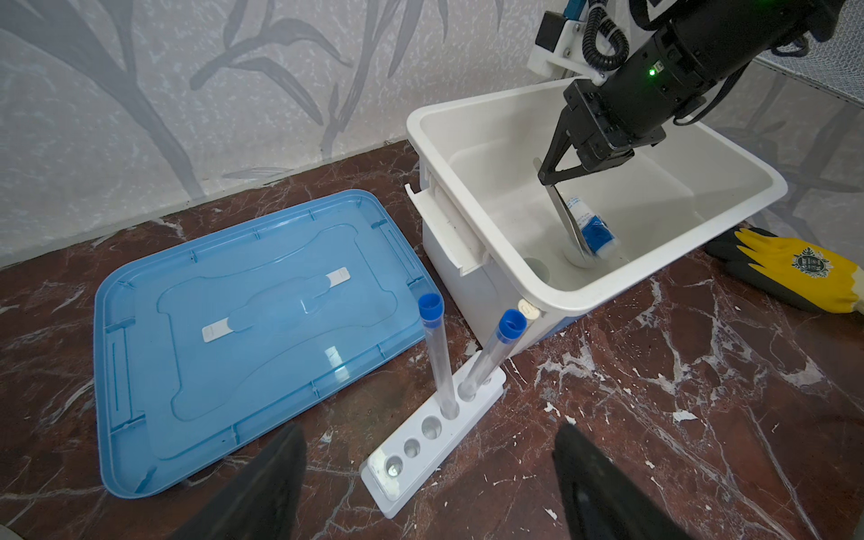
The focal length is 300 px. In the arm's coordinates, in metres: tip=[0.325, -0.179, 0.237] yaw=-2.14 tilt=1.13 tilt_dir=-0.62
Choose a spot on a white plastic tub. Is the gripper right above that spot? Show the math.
White plastic tub: pixel (691, 184)
Spot straight below the gripper: (407, 490)
Offset right in the picture: about 0.328 m
Offset up in the picture: about 0.275 m
Picture right, in the arm's axes = (cos(yaw), sin(yaw)) = (cos(-2.14), sin(-2.14)) = (-0.539, -0.842)
Picture up, in the arm's axes = (-sin(yaw), cos(yaw)) = (0.842, -0.539)
Move = offset right * picture right + offset up * picture up = 0.328 * (-0.539, -0.842) + 0.275 * (0.842, -0.539) = (0.055, -0.424) m
Goal = tip + move = (0.325, -0.179) + (0.055, -0.424) = (0.380, -0.603) m
Length of the move = sqrt(0.055^2 + (-0.424)^2) = 0.428 m
Lined up (within 0.02 m)? 0.428 >= 0.02, so no
